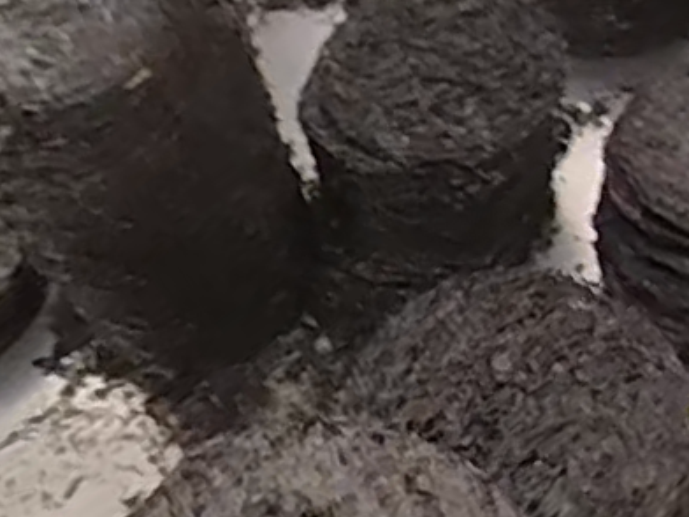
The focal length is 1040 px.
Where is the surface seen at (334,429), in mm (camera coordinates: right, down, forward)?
(-3, 77, 478)

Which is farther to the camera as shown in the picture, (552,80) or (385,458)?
(552,80)

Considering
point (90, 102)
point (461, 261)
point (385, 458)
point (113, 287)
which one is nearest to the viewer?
point (385, 458)

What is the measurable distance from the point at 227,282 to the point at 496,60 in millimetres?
275

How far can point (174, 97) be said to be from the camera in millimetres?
629

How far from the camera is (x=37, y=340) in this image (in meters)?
0.954

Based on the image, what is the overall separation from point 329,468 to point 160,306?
1.186 feet

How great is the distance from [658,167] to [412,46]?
225 mm

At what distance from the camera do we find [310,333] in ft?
2.925

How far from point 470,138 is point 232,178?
182 mm

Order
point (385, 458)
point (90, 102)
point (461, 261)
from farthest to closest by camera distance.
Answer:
point (461, 261)
point (90, 102)
point (385, 458)

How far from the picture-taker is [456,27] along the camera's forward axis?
85.3 centimetres

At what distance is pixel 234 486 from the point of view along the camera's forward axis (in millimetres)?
465

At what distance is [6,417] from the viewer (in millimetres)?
914

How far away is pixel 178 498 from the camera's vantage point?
464mm

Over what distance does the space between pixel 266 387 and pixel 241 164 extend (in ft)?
0.677

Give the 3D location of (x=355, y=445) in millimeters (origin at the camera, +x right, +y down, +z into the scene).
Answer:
(6, 83, 471)

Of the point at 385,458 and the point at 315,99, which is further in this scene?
the point at 315,99

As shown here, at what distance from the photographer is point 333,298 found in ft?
2.912

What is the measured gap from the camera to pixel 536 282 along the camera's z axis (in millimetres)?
647

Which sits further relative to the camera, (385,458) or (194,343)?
(194,343)

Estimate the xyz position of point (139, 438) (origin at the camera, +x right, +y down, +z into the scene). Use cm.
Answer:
(-16.1, 14.4, 86.9)

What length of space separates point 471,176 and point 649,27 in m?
0.309
